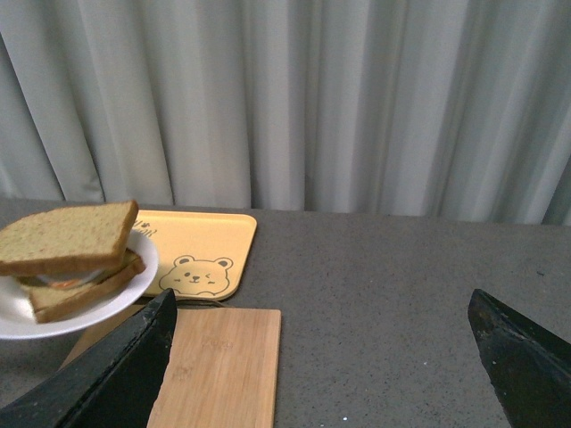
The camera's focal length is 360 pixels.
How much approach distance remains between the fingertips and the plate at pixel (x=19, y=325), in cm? Roughly 17.7 centimeters.
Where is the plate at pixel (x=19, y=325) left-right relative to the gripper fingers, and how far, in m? Left by 0.278 meters.
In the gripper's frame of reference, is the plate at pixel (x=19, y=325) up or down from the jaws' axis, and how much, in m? Down by 0.201 meters.
